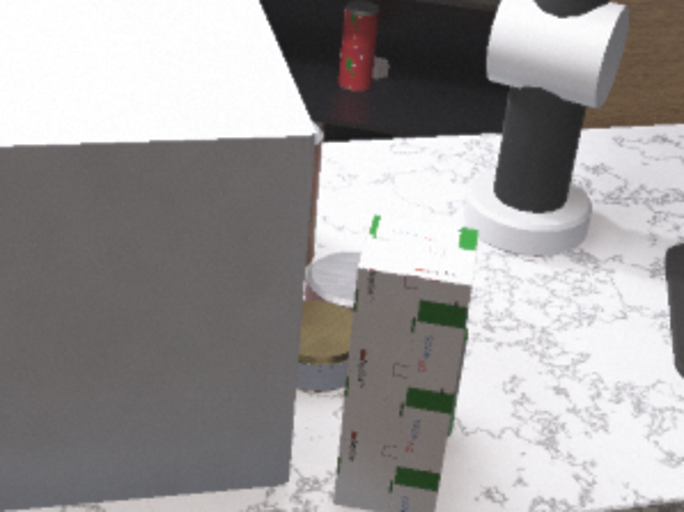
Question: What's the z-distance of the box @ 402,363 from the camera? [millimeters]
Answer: 797

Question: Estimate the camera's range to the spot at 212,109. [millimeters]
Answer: 752

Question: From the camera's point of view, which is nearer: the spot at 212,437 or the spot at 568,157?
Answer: spot at 212,437

